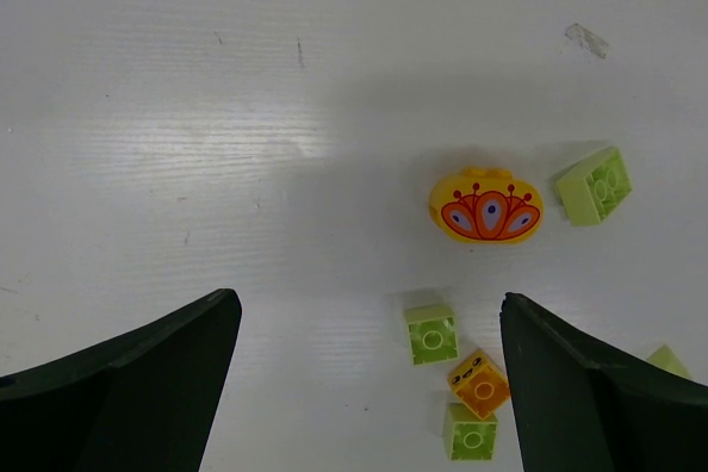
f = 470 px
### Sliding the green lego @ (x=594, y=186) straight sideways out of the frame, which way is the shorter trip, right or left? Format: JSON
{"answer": "right"}

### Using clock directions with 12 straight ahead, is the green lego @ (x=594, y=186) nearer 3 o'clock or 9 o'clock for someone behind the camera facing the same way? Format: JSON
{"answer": "3 o'clock"}

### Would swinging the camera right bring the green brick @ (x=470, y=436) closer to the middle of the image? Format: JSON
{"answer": "yes"}

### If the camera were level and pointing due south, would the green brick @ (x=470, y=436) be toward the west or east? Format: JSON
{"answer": "west"}

